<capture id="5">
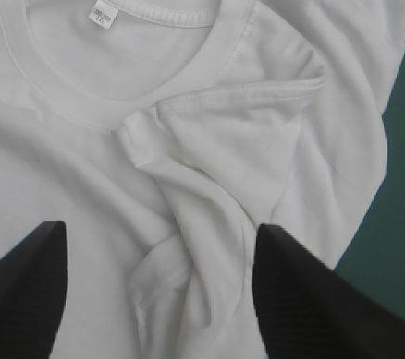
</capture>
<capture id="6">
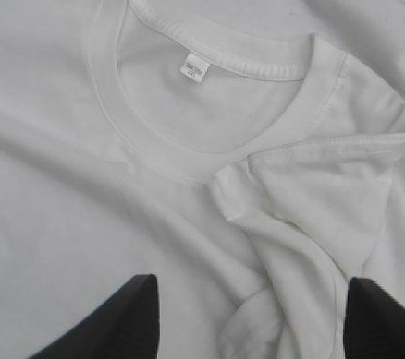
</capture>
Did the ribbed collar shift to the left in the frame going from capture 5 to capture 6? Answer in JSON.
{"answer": "no"}

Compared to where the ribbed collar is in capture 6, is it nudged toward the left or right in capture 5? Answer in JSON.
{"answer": "left"}

